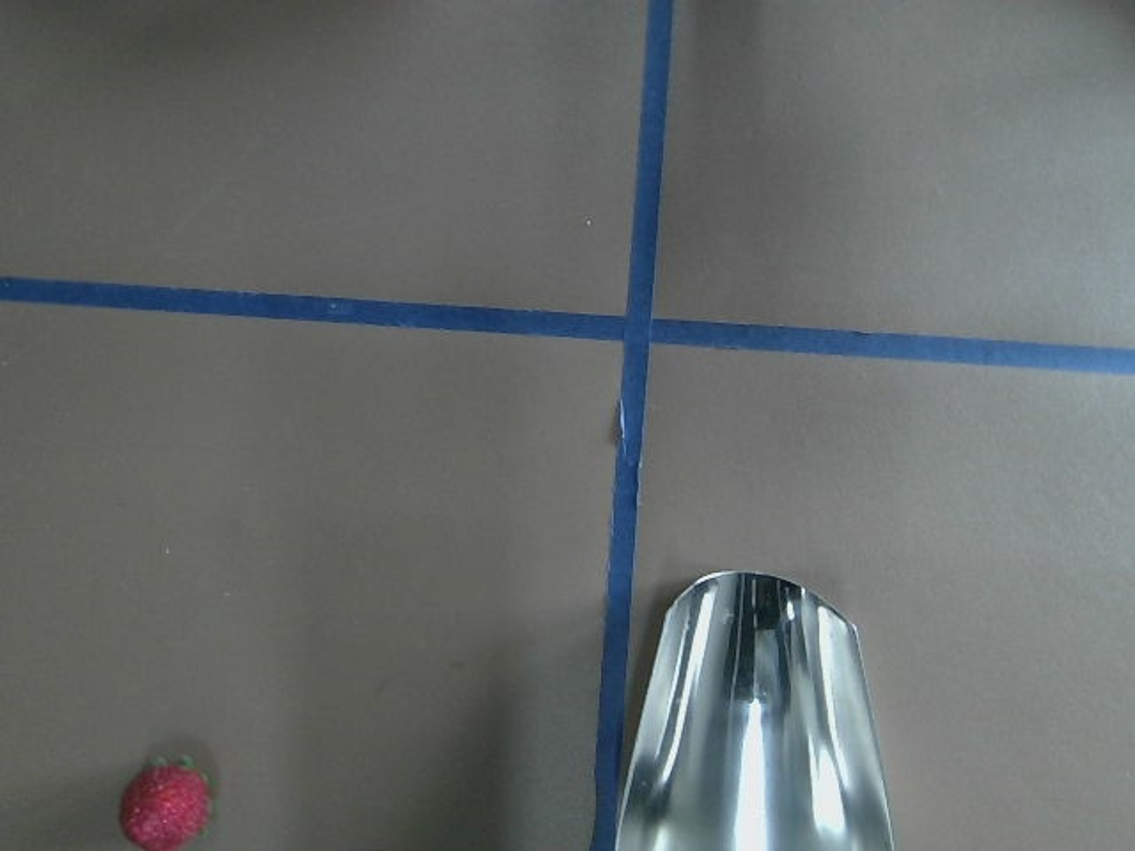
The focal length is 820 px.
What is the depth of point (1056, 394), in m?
0.32
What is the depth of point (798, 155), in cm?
32.5
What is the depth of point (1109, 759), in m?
0.32
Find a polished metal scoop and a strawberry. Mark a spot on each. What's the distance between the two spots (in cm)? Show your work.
Polished metal scoop: at (754, 757), depth: about 30.2 cm
Strawberry: at (164, 811), depth: about 30.4 cm
Offset in the image plane: about 22.0 cm
Depth offset = 30.4 - 30.2 = 0.2 cm
Distance = sqrt(offset in the image plane^2 + depth offset^2) = sqrt(22.0^2 + 0.2^2) = 22.0 cm
